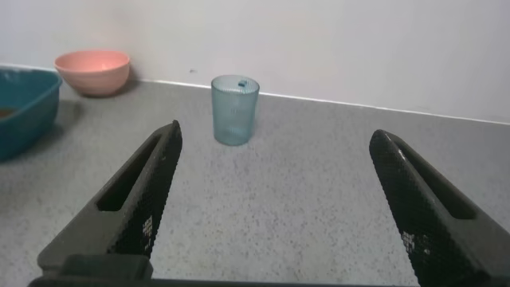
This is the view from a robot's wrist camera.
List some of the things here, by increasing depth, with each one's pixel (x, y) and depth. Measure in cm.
- blue glass cup: [234, 97], 42.0 cm
- teal plastic basin: [29, 98], 48.5 cm
- pink bowl: [91, 72], 51.8 cm

